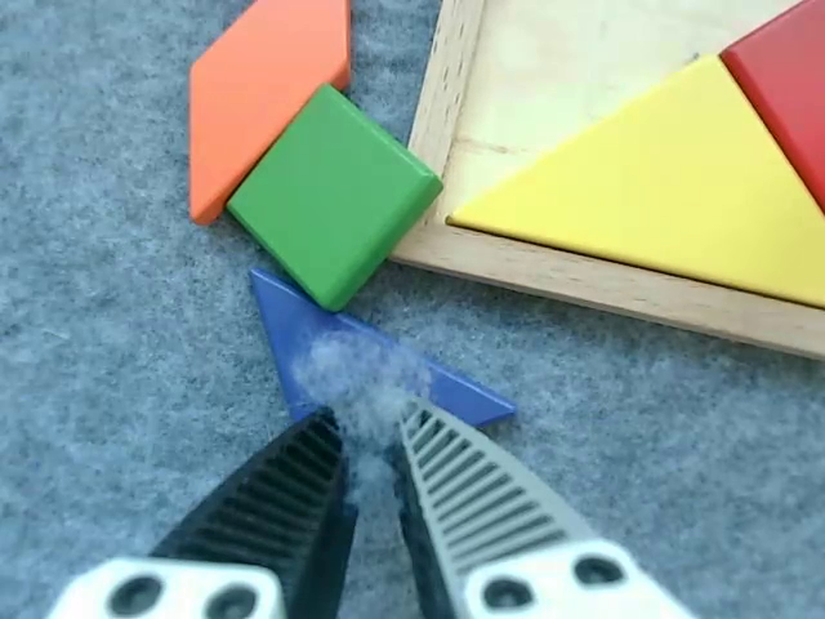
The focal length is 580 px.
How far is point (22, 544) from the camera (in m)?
0.129
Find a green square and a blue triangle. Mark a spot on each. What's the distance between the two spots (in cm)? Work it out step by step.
Green square: pixel (337, 192), depth ≈ 11.9 cm
Blue triangle: pixel (290, 315), depth ≈ 12.4 cm
Offset across the image ≈ 2.7 cm
Depth offset = 12.4 - 11.9 = 0.5 cm
Distance = √(offset across the image² + depth offset²) = √(2.7² + 0.5²) = 2.7 cm
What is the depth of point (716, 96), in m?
0.124
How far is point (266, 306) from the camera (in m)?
0.124
